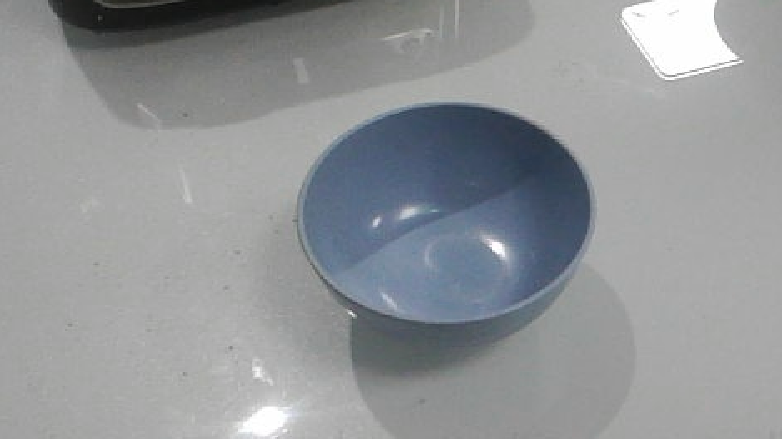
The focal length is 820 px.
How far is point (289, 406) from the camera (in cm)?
37.5
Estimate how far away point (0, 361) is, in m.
0.392
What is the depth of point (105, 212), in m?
0.447
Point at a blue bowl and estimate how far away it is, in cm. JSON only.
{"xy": [444, 216], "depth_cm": 43.2}
